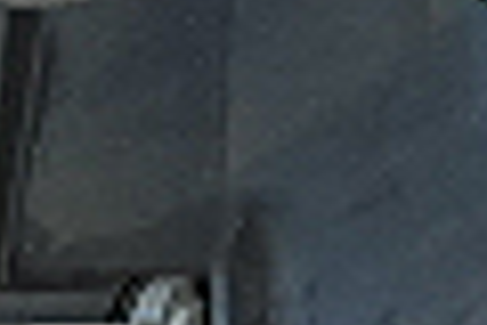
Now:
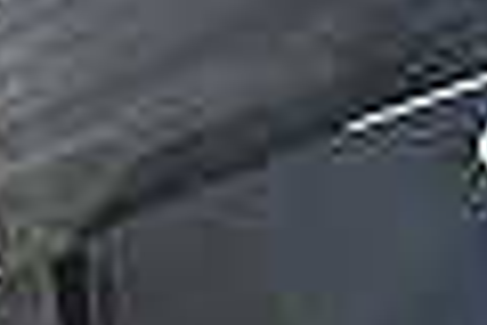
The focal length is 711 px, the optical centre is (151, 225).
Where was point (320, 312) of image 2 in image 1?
[266, 87]
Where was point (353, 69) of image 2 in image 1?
out of view
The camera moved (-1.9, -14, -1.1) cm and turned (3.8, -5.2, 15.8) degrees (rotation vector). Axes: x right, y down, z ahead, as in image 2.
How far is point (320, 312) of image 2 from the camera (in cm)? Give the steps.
In image 1: (266, 87)
Lens distortion: small
With the camera's turn undone = (266, 87) rotated by (-3.8, 5.2, -15.8) degrees = (295, 98)
Disparity in y = 98 - 312 = -214 px
Pixels from centre = 98 - 225 = -127 px
Depth = (focal length * move down - pixels from centre * move ahead) / disparity = (711 * (-14) - (-127) * (-1.1)) / (-214) = (-9954 - 139.7) / (-214) = -10093.7 / (-214) = 47.2 cm
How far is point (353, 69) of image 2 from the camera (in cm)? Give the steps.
In image 1: out of view, so can't triangulate
Depth by eye ≈ 74.8 cm
